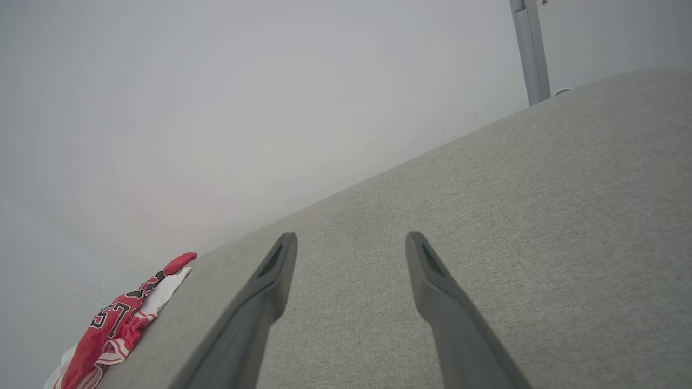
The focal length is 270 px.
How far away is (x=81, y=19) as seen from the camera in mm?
498

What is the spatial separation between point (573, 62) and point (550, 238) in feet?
1.865

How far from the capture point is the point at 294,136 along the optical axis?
0.607m

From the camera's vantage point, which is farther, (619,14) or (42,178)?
(42,178)

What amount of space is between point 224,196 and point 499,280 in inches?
25.94

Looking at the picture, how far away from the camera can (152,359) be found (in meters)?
0.383

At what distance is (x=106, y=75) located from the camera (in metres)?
0.550

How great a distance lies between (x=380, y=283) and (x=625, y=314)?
17.7cm

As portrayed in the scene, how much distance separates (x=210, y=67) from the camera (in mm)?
536

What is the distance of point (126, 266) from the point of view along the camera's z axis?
34.02 inches

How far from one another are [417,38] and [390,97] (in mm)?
116

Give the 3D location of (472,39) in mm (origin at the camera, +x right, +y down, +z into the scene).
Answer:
(237, -289, 495)

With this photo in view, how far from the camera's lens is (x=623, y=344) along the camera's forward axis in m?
0.149

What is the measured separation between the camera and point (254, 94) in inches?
22.08

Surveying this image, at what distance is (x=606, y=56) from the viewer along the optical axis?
21.61 inches

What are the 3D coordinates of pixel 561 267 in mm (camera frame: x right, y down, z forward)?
(161, 55, 196)

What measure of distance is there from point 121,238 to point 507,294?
998 millimetres

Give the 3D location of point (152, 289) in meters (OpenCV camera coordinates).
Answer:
(-0.411, 0.203, 0.564)

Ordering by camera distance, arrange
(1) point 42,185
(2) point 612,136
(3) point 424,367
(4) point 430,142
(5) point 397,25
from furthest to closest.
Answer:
(1) point 42,185 → (4) point 430,142 → (5) point 397,25 → (2) point 612,136 → (3) point 424,367

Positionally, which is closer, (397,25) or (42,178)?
(397,25)

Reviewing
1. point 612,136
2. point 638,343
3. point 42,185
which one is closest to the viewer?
point 638,343

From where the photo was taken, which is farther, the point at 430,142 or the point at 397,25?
the point at 430,142

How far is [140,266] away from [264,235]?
643 millimetres
